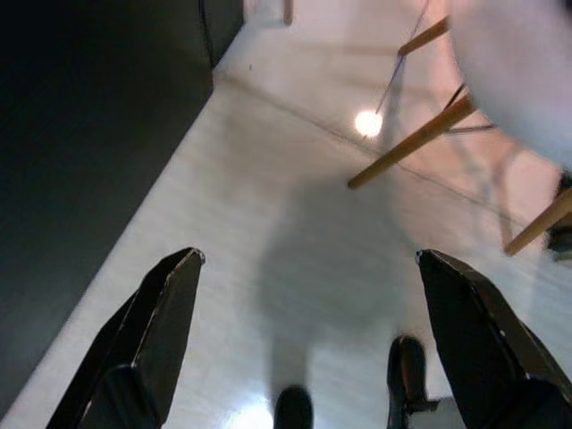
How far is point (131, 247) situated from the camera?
2.090ft

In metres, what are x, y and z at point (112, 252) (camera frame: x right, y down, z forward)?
(-0.311, 0.070, 0.638)

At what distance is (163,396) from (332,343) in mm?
588

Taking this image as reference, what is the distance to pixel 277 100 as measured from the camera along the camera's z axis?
2.586 feet

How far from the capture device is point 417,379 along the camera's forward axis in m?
0.601

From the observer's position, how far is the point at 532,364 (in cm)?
6.7

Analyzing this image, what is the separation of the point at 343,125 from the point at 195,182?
0.333 metres

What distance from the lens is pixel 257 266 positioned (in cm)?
66.0

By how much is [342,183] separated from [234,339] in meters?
0.360

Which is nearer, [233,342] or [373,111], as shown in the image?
[233,342]

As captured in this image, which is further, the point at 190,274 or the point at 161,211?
the point at 161,211

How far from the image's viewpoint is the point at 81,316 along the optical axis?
1.964ft

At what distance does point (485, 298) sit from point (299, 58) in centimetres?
82.5

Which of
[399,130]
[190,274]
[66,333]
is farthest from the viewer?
[399,130]

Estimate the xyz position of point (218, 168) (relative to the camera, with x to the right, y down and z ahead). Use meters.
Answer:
(-0.138, -0.086, 0.712)

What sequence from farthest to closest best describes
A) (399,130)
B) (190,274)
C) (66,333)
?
(399,130), (66,333), (190,274)

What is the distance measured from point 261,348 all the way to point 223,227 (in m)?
0.223

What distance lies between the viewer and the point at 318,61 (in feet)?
2.693

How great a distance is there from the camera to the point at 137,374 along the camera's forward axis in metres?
0.067

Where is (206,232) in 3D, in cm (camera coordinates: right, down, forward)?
(-15.1, 3.7, 66.3)

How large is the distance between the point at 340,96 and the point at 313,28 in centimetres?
18.7

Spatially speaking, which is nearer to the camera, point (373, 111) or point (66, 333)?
point (66, 333)

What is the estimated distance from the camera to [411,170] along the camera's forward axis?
2.446 ft
